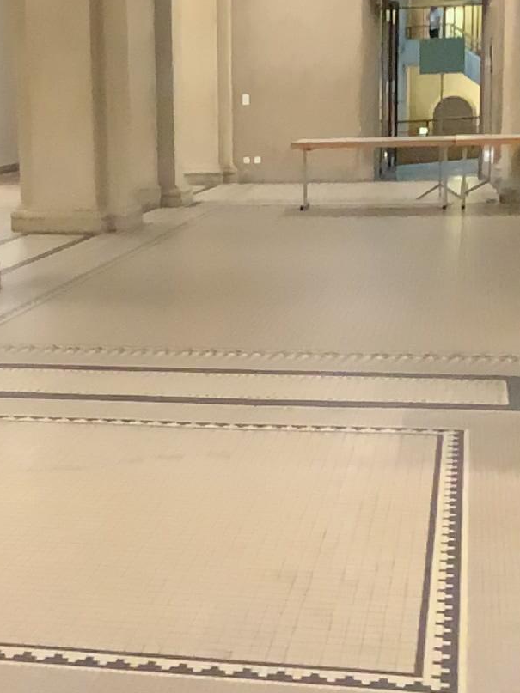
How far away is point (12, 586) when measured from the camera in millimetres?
3781

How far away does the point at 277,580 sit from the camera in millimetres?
3841

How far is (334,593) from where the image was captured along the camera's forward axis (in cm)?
374

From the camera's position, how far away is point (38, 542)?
4.16 metres
